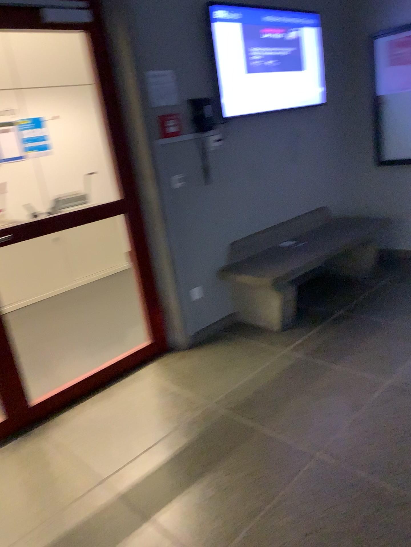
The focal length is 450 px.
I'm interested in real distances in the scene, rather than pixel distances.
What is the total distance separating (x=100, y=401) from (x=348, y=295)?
2069mm

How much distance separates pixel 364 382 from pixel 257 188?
5.79 ft

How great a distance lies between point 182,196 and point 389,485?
6.77ft

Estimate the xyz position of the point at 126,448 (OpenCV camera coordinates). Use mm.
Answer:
(-383, 888, 2223)

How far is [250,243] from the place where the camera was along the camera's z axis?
3.52 m

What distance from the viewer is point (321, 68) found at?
12.4 ft

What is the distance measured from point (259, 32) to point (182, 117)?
0.92m

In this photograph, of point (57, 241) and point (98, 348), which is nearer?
point (98, 348)

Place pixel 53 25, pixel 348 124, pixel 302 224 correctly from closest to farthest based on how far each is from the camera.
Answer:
pixel 53 25 < pixel 302 224 < pixel 348 124

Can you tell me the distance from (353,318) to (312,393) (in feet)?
3.23

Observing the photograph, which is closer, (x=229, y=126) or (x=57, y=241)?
(x=229, y=126)

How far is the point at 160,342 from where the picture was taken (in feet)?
10.3

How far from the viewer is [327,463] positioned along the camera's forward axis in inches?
76.3

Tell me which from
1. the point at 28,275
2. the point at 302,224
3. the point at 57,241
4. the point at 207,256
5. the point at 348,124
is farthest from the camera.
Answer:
the point at 57,241

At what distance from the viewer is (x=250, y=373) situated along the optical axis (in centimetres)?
273

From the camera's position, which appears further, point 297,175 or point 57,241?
point 57,241

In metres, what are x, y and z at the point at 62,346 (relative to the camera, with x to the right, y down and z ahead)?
(-1.10, 0.61, 3.52)

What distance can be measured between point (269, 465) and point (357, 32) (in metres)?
3.74

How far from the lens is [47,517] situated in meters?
1.88

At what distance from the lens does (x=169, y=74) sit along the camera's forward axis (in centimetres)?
285

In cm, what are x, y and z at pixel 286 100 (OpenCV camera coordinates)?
(65, -131, 356)

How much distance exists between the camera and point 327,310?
11.2 feet

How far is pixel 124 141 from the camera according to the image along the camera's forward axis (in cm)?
282
